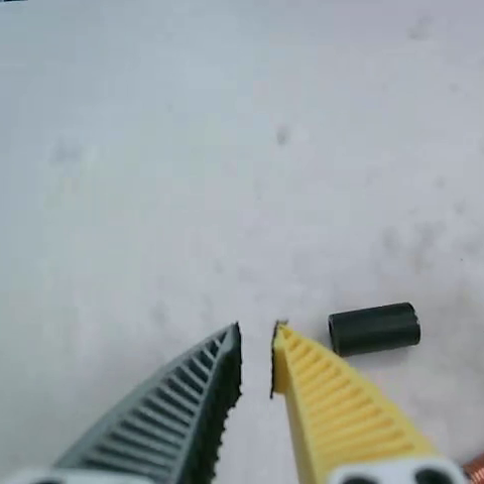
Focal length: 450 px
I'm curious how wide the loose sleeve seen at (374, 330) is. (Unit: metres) 0.017 m
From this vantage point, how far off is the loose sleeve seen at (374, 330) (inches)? 6.8 in
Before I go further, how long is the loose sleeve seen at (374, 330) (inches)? 1.4 in
